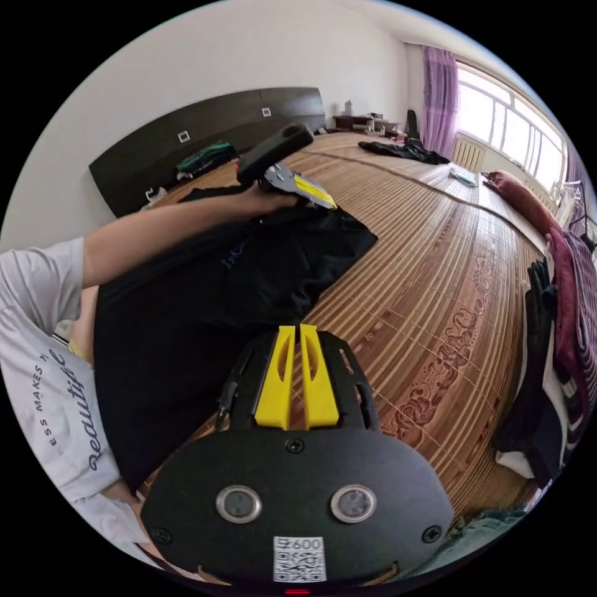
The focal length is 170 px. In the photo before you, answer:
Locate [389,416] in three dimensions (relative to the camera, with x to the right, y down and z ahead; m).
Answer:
(0.117, 0.143, 0.182)

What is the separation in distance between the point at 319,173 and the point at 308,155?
0.383 metres

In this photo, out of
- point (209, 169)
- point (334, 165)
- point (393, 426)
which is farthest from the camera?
point (209, 169)

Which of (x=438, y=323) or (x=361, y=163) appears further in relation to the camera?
(x=361, y=163)

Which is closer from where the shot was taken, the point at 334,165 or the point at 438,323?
the point at 438,323

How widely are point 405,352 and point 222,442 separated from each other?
26.1 centimetres

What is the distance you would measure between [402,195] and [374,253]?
36.3cm

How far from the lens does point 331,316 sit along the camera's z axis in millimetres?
288

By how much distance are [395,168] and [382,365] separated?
94.6 centimetres

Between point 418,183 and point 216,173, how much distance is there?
4.055 ft

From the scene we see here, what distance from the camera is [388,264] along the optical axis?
1.074 feet

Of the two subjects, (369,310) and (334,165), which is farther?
(334,165)

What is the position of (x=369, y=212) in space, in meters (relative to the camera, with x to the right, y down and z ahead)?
(0.200, -0.270, 0.437)

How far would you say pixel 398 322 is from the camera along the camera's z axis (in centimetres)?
25.9

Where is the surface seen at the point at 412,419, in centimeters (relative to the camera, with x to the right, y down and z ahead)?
(14.7, 14.6, 17.0)

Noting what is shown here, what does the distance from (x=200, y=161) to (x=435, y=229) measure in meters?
1.514

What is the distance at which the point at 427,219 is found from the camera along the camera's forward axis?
39.6 cm

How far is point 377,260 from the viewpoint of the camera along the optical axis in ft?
1.112

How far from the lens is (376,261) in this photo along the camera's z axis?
338 mm

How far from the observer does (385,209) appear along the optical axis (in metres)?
0.437

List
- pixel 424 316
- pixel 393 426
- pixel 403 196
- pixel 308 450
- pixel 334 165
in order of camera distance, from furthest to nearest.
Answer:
1. pixel 334 165
2. pixel 403 196
3. pixel 424 316
4. pixel 393 426
5. pixel 308 450

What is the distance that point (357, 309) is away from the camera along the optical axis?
0.947ft

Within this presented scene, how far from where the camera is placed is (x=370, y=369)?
0.751 feet
